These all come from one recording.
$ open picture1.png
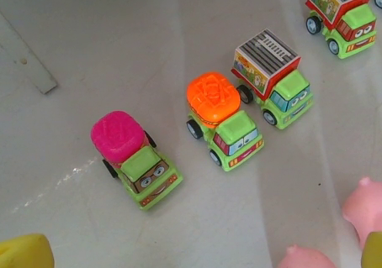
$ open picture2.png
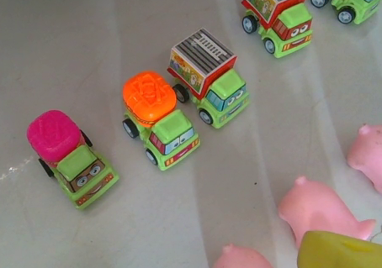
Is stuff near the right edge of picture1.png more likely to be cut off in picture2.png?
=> No
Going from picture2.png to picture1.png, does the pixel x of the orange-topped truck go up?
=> Yes
